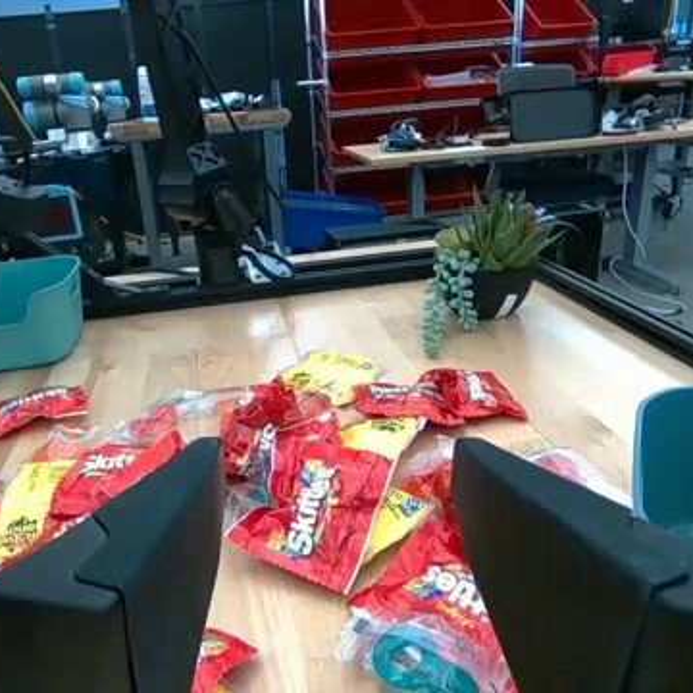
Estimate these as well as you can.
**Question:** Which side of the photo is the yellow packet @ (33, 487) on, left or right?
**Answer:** left

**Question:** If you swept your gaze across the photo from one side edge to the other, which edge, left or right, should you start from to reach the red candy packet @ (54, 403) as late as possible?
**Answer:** right

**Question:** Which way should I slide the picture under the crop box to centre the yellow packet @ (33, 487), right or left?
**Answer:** right

